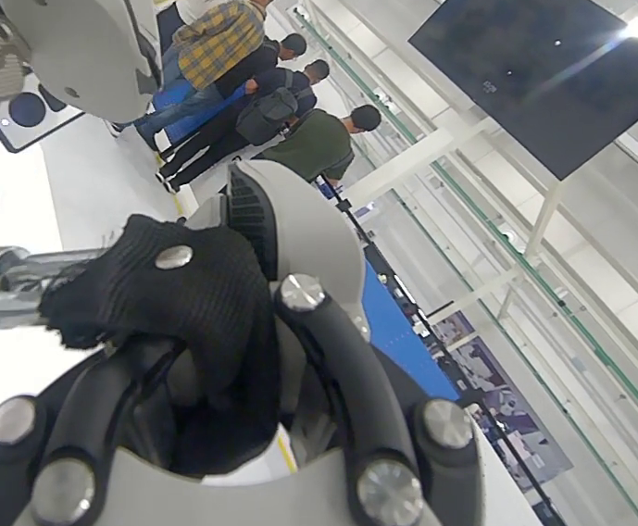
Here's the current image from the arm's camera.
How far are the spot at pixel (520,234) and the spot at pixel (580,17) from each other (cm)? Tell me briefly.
roughly 255 centimeters
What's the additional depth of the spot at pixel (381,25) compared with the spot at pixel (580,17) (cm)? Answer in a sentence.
It's 220 centimeters deeper.
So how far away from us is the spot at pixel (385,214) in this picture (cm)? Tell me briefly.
Roughly 521 centimeters from the viewpoint.
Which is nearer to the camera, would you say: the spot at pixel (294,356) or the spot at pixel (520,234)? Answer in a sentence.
Pretty sure it's the spot at pixel (294,356).
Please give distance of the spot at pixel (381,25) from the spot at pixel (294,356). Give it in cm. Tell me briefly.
~570 centimeters
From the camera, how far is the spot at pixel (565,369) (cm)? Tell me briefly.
About 515 centimeters from the camera.
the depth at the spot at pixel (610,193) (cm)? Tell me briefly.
Approximately 444 centimeters.
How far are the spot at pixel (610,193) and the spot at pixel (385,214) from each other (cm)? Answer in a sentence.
It's about 198 centimeters.
